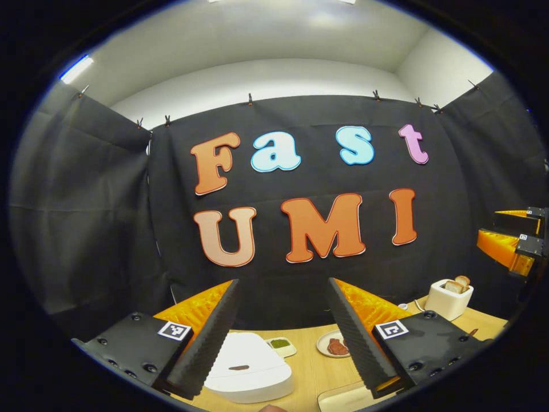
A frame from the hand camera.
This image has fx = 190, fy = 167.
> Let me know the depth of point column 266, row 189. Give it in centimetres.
approximately 82.0 cm
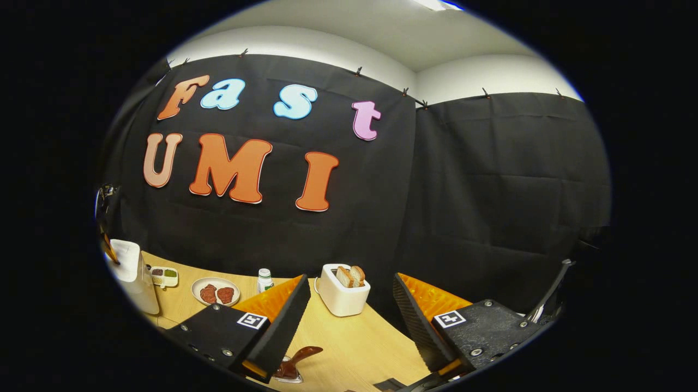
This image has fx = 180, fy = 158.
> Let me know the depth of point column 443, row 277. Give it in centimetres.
approximately 66.4 cm
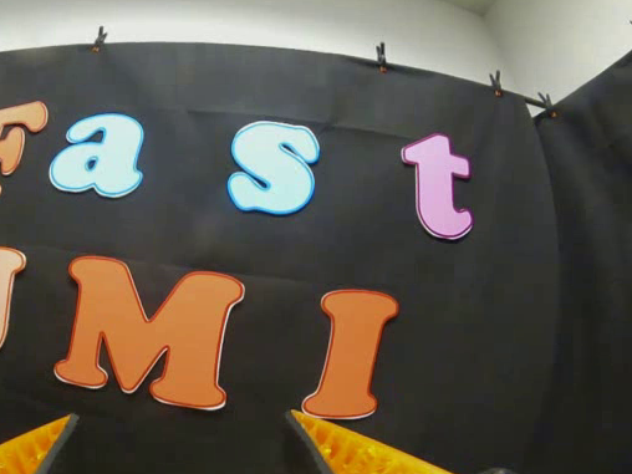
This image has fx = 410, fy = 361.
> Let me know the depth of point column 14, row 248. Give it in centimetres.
approximately 67.4 cm
